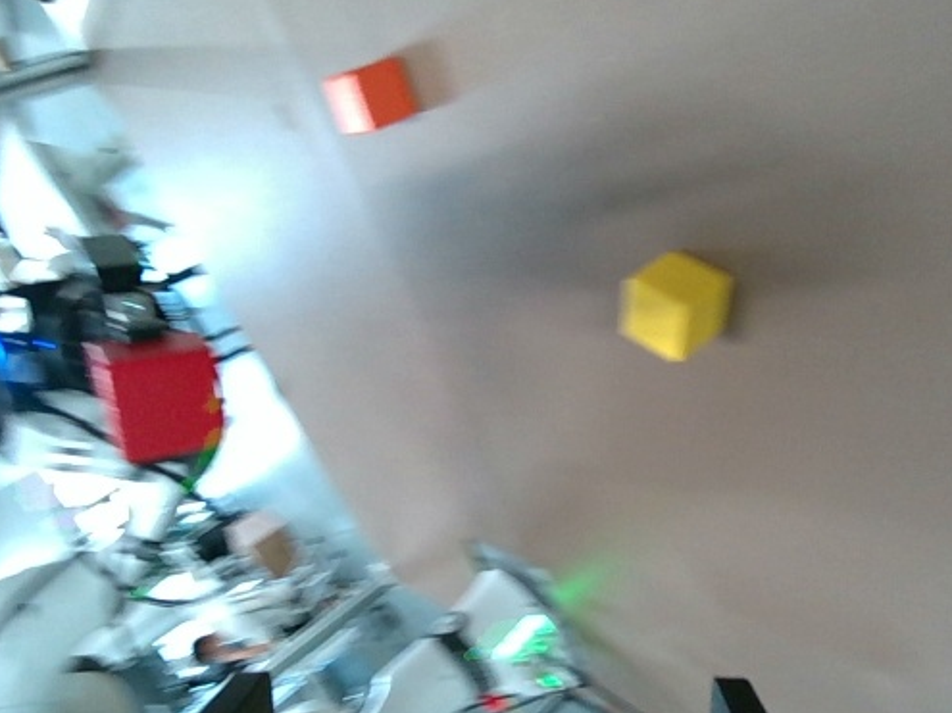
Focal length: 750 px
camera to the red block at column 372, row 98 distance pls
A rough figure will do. 63cm
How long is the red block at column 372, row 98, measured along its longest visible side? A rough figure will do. 7cm
